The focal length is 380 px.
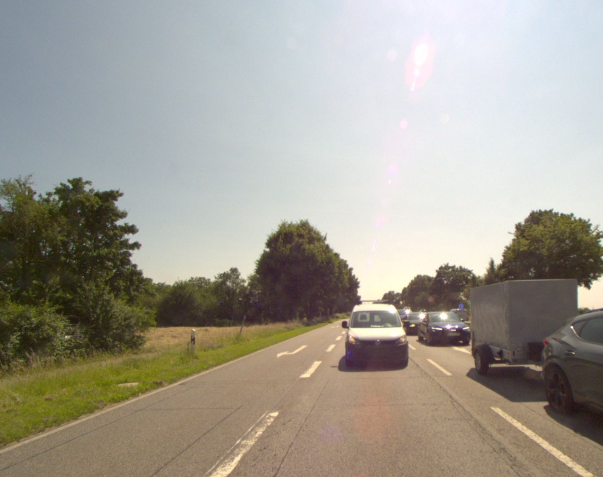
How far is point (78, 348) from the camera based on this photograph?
787 inches

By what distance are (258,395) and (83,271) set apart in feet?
70.2

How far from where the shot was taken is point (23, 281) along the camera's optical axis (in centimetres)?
2179

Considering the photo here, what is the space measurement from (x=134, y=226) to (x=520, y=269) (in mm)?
33427

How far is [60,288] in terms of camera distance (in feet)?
75.9

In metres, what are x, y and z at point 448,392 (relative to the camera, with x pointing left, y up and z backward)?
(-2.90, -2.98, -6.83)

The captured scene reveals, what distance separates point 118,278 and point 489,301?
2431 centimetres

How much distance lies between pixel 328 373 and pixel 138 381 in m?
4.72

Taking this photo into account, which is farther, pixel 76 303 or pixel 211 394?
pixel 76 303

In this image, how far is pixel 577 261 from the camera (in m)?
31.8

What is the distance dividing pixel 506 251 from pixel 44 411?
1732 inches

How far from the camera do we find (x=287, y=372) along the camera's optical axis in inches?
413

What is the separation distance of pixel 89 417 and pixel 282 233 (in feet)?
142

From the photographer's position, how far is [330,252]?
49.6 meters

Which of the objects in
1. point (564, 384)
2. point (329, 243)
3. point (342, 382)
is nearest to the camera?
point (564, 384)

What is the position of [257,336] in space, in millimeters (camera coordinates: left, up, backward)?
(2632, -6075, -23776)

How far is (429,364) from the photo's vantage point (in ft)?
34.8

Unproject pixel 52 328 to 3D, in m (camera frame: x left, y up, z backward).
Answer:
(10.65, -4.04, -18.10)

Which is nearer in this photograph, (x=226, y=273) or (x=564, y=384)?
(x=564, y=384)

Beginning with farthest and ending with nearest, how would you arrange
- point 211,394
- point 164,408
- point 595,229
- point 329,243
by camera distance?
point 329,243 → point 595,229 → point 211,394 → point 164,408

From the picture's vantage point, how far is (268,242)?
5102 cm

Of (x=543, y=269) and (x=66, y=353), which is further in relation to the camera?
(x=543, y=269)

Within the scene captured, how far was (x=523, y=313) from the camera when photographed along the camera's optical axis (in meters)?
6.94
